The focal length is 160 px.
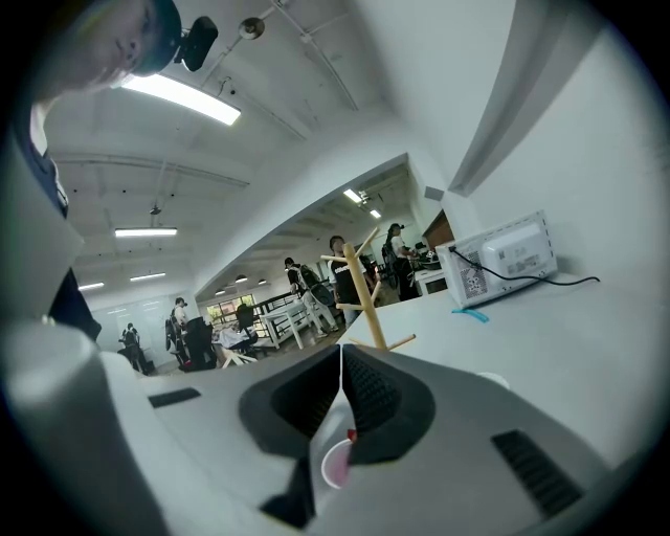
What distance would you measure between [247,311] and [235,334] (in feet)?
1.701

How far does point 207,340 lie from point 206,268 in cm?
302.7

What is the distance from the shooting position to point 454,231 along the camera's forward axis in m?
1.612

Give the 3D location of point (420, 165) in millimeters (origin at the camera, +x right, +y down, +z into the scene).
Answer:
(892, -1109, 1491)

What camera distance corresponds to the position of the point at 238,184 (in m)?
2.661

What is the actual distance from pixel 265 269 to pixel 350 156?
4.243 m

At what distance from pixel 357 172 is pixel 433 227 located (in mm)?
2738

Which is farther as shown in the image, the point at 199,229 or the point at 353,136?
the point at 199,229

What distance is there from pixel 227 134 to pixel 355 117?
1.868 metres

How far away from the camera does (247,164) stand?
2364 millimetres

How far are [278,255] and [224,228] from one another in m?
1.774

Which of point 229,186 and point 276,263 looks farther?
point 276,263

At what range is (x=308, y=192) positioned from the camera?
223.7cm

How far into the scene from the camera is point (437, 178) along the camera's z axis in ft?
4.660

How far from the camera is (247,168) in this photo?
2435 mm

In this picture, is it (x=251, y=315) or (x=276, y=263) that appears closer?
(x=251, y=315)

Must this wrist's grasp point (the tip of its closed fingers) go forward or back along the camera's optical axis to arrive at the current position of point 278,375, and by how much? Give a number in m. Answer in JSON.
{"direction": "back", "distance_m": 0.048}

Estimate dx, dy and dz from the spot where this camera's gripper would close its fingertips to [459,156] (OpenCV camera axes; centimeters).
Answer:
(85.5, -82.9, 73.2)

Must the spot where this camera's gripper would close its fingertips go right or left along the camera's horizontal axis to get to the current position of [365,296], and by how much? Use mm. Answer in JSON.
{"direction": "right", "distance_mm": 53}

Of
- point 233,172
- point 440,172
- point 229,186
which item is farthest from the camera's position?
point 229,186

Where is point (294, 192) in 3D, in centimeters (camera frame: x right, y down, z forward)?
(-73.9, -116.0, 233.7)

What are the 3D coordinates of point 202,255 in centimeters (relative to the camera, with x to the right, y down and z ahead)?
(-418.1, -25.9, 386.3)

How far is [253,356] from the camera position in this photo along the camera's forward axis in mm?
2619

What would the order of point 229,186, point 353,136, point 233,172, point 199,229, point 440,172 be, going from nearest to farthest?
point 440,172 → point 353,136 → point 233,172 → point 229,186 → point 199,229

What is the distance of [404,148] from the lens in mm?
1612

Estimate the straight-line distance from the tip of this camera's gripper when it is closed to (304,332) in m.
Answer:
3.733

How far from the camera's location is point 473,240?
44.5cm
